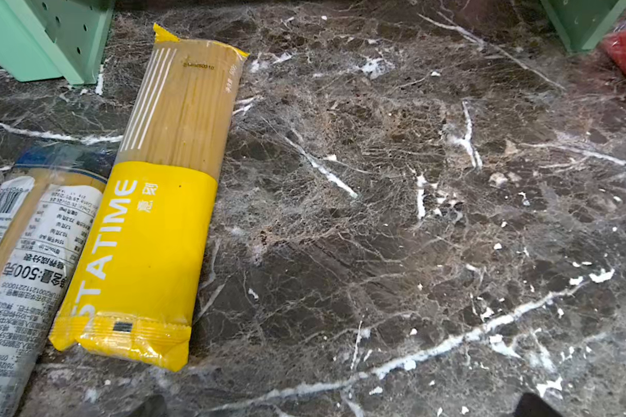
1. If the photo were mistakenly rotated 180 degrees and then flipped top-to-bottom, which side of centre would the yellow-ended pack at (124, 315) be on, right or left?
right
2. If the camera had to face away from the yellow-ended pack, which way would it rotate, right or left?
right
